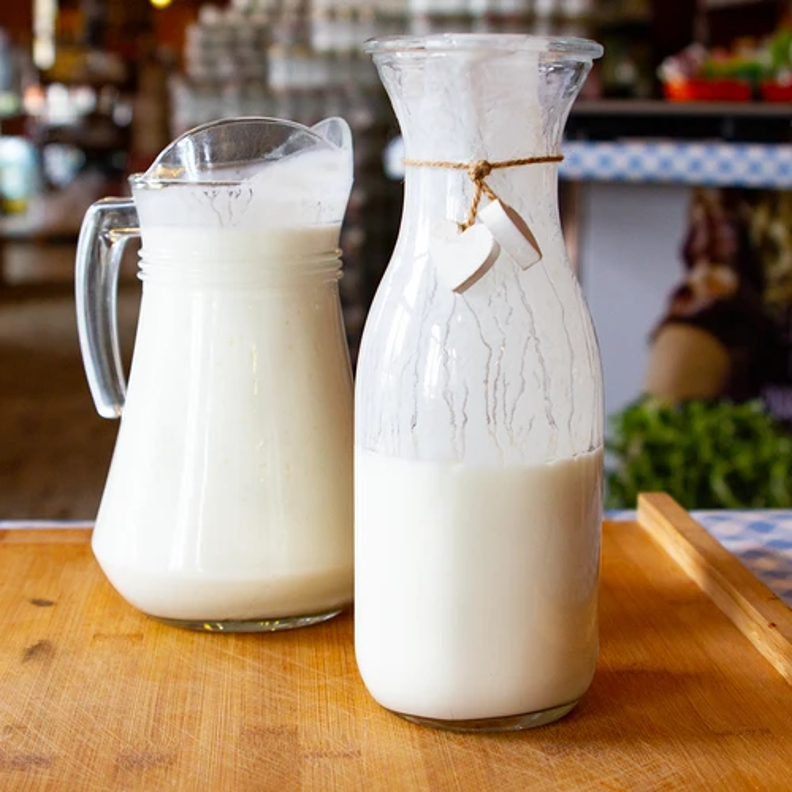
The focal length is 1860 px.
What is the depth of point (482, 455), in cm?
70.1
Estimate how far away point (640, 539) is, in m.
0.977
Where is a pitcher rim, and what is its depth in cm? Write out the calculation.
Position in the image: (487, 43)
Opposite edges: (363, 43), (601, 46)
Span in the image = √((601 - 363)² + (46 - 43)²) = 238 px
True span ≈ 8.7 cm
Distance = focal length × true span / span in the image = 1860 × 8.7 / 238 = 68.0 cm
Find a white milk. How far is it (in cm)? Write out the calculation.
Position in the image: (233, 433)
Opposite edges: (220, 620), (246, 230)
Span in the image = √((246 - 220)² + (620 - 230)²) = 391 px
True span ≈ 17.1 cm
Distance = focal length × true span / span in the image = 1860 × 17.1 / 391 = 81.3 cm
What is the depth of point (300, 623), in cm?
83.9
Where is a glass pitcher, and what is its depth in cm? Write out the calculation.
Position in the image: (479, 401)
Opposite edges: (474, 729), (483, 35)
Span in the image = √((483 - 474)² + (729 - 35)²) = 694 px
True span ≈ 26.4 cm
Distance = focal length × true span / span in the image = 1860 × 26.4 / 694 = 70.8 cm
